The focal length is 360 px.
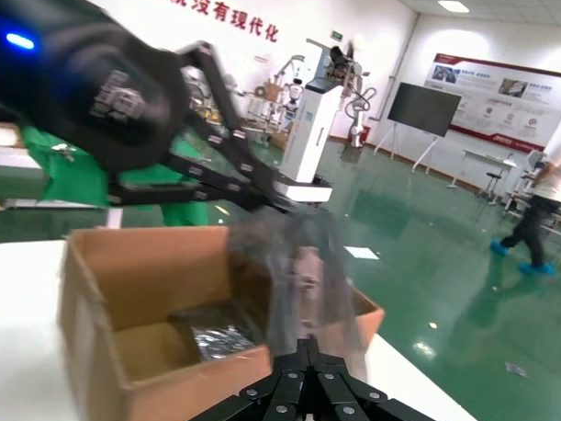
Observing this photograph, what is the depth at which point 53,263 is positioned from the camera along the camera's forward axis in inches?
24.12

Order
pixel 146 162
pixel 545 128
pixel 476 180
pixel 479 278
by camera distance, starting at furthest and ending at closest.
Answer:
pixel 476 180
pixel 545 128
pixel 479 278
pixel 146 162

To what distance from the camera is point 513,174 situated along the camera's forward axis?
574.7cm

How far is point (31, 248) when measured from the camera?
0.63 m

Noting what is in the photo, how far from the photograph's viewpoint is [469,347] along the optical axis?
2.03 metres

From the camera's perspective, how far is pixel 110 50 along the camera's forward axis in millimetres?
188

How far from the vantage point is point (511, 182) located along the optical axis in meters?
5.77

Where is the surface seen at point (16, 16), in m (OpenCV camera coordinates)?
(-0.121, -0.089, 0.167)

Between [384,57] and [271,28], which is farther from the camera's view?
[384,57]

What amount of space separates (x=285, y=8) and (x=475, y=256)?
4.97m

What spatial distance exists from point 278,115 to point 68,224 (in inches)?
171.80

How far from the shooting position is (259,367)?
33.1 cm

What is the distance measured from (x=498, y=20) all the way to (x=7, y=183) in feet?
23.41

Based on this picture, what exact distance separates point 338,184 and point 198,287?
13.946 ft

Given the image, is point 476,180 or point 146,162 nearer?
point 146,162

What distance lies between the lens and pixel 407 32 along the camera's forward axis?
7.05 m

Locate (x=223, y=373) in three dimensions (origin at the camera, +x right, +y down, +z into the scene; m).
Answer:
(-0.048, 0.138, 0.302)

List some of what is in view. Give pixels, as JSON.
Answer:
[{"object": "box", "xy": [157, 370]}, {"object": "bag", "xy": [298, 270]}]
